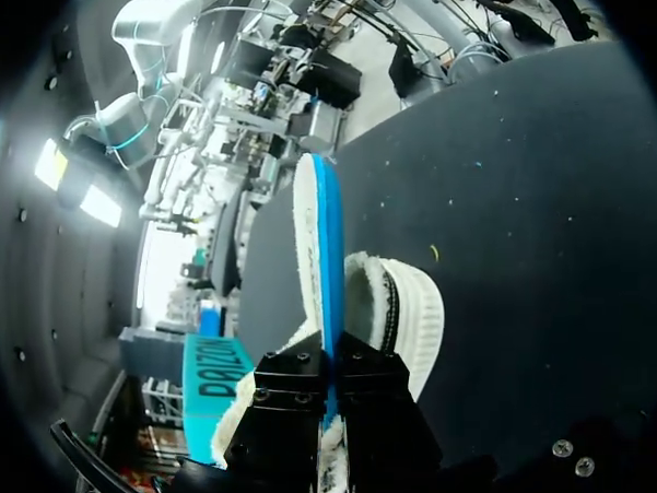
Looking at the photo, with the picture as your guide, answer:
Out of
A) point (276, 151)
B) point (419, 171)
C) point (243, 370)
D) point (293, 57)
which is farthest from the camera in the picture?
point (293, 57)

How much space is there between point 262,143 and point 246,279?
11.315 feet

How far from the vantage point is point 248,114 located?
1.762 m

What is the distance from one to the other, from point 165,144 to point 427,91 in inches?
55.33

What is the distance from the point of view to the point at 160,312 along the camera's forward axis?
4009 millimetres

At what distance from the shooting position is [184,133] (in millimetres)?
1149

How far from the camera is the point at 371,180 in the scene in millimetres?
229

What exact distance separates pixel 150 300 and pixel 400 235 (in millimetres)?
5568

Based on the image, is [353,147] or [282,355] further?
[353,147]

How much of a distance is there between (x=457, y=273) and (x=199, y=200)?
449.7 centimetres

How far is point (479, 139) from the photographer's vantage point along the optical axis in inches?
5.04

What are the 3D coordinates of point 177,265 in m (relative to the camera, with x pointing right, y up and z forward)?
(-3.312, -0.391, 4.288)

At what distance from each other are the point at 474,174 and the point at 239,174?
410.4cm

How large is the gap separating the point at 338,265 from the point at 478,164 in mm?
124

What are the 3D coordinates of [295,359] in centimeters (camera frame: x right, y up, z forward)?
(-1.3, -4.4, 8.3)

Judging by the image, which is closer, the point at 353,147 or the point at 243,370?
the point at 353,147

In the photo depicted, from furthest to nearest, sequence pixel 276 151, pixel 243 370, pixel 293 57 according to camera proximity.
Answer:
pixel 293 57, pixel 276 151, pixel 243 370

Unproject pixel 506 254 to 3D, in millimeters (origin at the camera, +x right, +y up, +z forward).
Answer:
(103, -4, 105)

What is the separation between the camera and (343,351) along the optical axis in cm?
8.8

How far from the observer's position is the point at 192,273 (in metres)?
4.477

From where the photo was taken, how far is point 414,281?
0.419 feet

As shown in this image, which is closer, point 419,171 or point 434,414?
point 434,414

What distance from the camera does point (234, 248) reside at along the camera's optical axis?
1.175 metres
